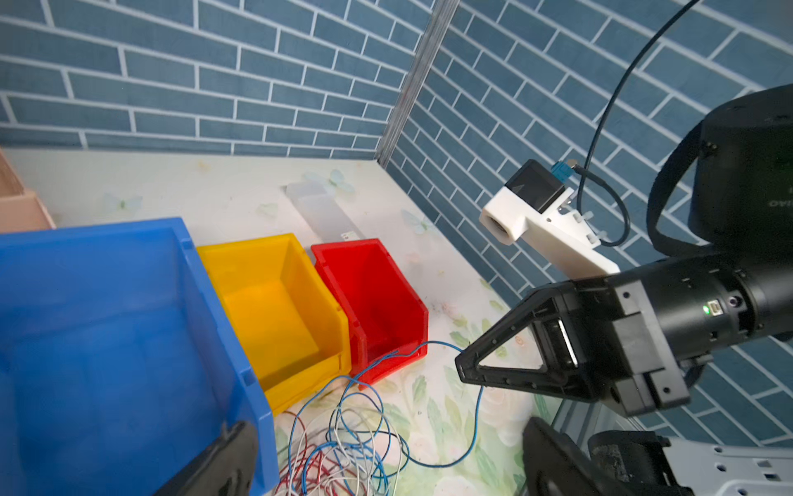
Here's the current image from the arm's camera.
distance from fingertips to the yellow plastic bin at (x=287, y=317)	30 cm
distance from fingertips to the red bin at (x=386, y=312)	34 cm
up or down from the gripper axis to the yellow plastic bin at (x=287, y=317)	down
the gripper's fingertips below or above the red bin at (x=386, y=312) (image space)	below
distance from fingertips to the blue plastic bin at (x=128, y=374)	30 cm
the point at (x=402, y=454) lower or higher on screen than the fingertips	lower
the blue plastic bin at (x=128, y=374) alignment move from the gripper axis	left: 25 cm, down: 12 cm
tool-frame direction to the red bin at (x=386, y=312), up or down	down
